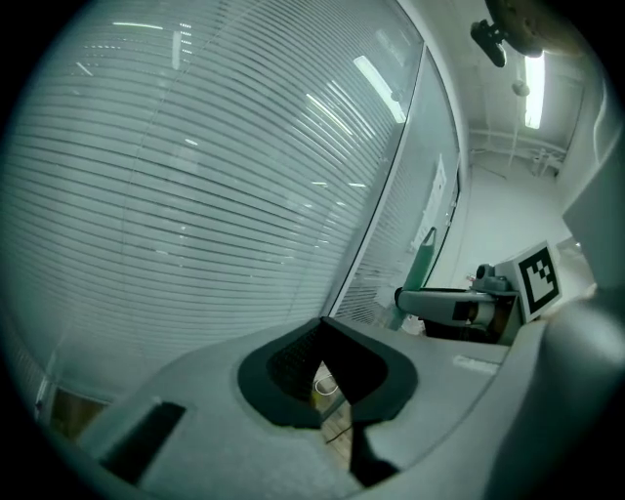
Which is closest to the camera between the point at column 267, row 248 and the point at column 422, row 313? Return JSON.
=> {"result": "point at column 422, row 313"}
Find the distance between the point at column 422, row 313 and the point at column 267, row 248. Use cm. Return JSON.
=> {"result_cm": 32}
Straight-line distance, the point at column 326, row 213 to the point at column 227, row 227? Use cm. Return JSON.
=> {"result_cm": 26}
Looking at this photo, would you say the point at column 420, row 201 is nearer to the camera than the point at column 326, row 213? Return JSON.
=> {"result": false}
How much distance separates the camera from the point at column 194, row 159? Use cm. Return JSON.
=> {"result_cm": 19}
